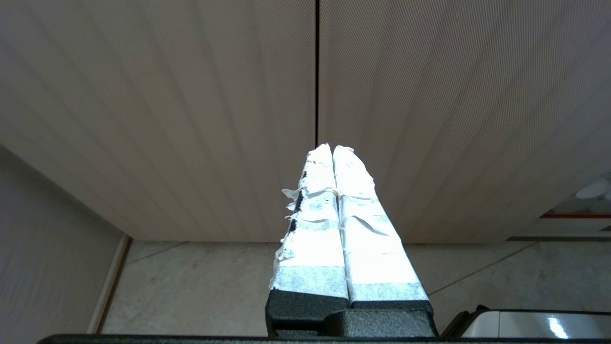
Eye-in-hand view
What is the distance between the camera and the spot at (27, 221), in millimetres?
The depth is 503mm.
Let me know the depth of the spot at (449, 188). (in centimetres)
I'd say 48.2cm.
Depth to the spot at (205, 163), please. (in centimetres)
Estimated at 42.7cm.
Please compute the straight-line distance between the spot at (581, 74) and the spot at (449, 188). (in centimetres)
Approximately 22.7cm.
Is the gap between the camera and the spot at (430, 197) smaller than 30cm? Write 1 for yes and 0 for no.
0
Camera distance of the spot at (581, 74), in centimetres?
Estimated at 28.9cm.
